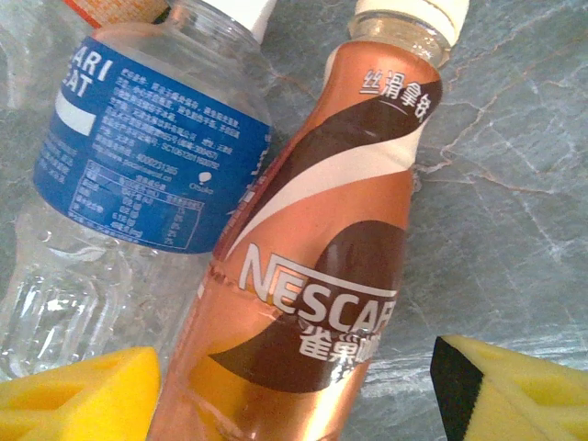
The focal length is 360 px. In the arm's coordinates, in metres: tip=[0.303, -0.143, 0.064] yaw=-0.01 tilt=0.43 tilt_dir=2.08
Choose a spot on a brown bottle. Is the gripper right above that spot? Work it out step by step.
Brown bottle: pixel (322, 276)
Where the gripper would land: (294, 355)
Gap right in the image ≈ 0.008 m
Gap up in the image ≈ 0.022 m
Image right, in the arm's axes = (cos(yaw), sin(yaw)) = (cos(-0.01), sin(-0.01)) = (1.000, -0.010)
Image up, in the arm's axes = (-sin(yaw), cos(yaw)) = (0.010, 1.000)
Move = gap right × image right + gap up × image up = 0.008 × (1.000, -0.010) + 0.022 × (0.010, 1.000) = (0.008, 0.022) m
Target = tip + move = (0.303, -0.143) + (0.008, 0.022) = (0.311, -0.121) m
Distance to move = √(0.008² + 0.022²) = 0.023 m
Lined up (within 0.02 m)? 0.023 ≥ 0.02, so no
